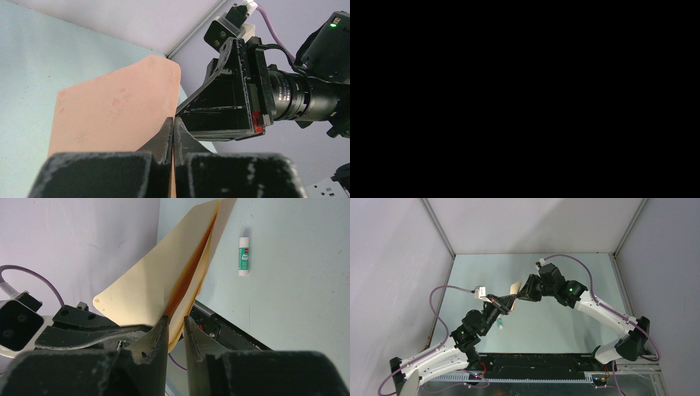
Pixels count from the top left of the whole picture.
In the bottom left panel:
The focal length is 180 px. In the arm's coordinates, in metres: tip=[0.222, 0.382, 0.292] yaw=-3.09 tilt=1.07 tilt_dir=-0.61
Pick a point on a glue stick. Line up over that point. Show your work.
Glue stick: pixel (244, 255)
Going straight down, the gripper lands at: (309, 279)
Error right in the image ≈ -0.120 m
Error up in the image ≈ 0.031 m
Image right, in the arm's axes = (cos(yaw), sin(yaw)) = (cos(-3.09), sin(-3.09)) = (-0.999, -0.052)
Image up, in the arm's axes = (-sin(yaw), cos(yaw)) = (0.052, -0.999)
Move = error right × image right + error up × image up = -0.120 × (-0.999, -0.052) + 0.031 × (0.052, -0.999) = (0.121, -0.025) m
Target = tip + move = (0.222, 0.382) + (0.121, -0.025) = (0.343, 0.357) m
Length of the move = √(0.121² + (-0.025)²) = 0.124 m
Lined up before the move (within 0.02 m)? 0.124 ≥ 0.02, so no
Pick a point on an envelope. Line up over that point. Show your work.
Envelope: pixel (165, 276)
Going straight down, the gripper lands at: (309, 279)
Error right in the image ≈ 0.007 m (measured in the arm's xy plane; from this camera angle, the point appears left of the landing spot)
Error up in the image ≈ 0.038 m
Image right, in the arm's axes = (cos(yaw), sin(yaw)) = (cos(-3.09), sin(-3.09)) = (-0.999, -0.052)
Image up, in the arm's axes = (-sin(yaw), cos(yaw)) = (0.052, -0.999)
Move = error right × image right + error up × image up = 0.007 × (-0.999, -0.052) + 0.038 × (0.052, -0.999) = (-0.005, -0.038) m
Target = tip + move = (0.222, 0.382) + (-0.005, -0.038) = (0.217, 0.344) m
Length of the move = √((-0.005)² + (-0.038)²) = 0.038 m
Lined up before the move (within 0.02 m)? 0.038 ≥ 0.02, so no
